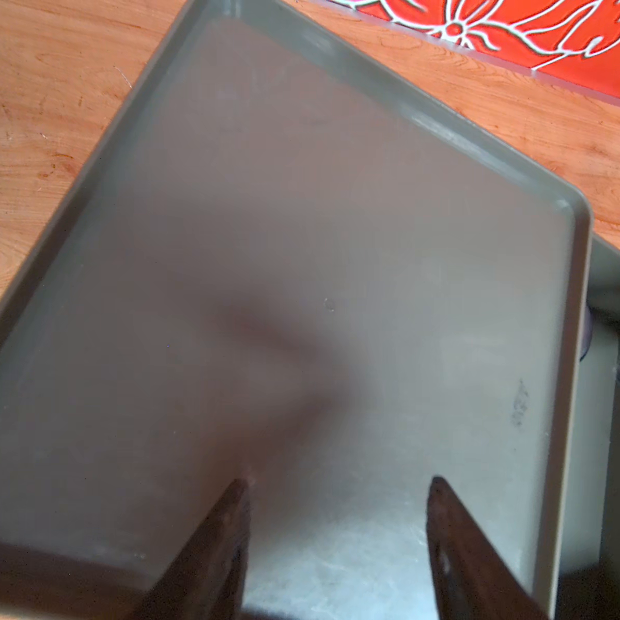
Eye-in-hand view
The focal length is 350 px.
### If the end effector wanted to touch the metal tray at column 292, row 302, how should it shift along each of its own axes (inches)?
Should be 0.6 inches left, 1.2 inches up and 2.0 inches forward.

